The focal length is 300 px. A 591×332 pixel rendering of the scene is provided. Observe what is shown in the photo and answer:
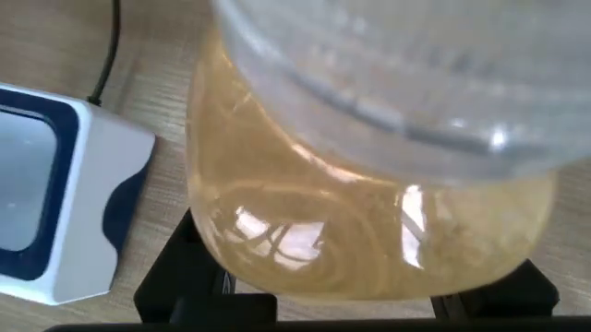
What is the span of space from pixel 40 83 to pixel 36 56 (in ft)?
0.078

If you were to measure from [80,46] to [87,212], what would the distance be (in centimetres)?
15.3

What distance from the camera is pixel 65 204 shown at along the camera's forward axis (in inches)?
5.81

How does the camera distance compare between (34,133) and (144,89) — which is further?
(144,89)

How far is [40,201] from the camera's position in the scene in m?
0.152

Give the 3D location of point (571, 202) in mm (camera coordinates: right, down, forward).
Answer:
(191, 26, 206)

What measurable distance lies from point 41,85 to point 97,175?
0.130 metres

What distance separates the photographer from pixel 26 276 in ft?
0.474

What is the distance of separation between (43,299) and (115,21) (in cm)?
19.5

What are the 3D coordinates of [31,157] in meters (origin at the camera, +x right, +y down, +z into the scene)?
(-0.136, -0.004, 0.154)

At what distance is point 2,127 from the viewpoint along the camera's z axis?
15.5cm

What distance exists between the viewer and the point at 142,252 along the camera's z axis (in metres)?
0.203

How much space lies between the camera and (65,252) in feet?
0.491

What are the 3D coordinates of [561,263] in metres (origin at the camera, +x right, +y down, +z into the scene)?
(0.178, 0.066, 0.199)

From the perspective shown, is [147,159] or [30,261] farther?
[147,159]

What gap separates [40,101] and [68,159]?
0.035 meters

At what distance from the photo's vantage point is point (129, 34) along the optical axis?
0.236 m

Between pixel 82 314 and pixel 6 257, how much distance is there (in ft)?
0.240

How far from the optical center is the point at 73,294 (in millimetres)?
161

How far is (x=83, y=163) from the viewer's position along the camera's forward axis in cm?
15.1

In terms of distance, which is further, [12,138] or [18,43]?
[18,43]
